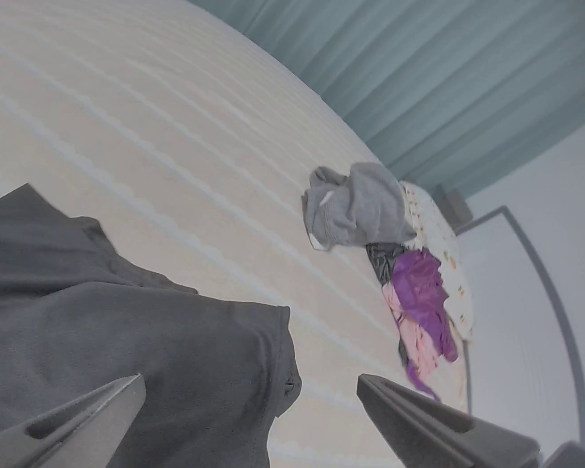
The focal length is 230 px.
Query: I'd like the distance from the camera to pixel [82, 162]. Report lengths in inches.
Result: Close to 6.9 in.
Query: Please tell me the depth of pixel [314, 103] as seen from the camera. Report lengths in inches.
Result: That's 35.2 in.
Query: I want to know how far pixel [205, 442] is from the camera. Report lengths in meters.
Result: The depth is 0.126 m.
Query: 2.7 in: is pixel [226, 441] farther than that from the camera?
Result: yes
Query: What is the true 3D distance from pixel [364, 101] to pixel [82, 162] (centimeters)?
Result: Straight line: 144.7 cm.
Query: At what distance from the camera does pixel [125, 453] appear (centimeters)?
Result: 8.5 cm or so.
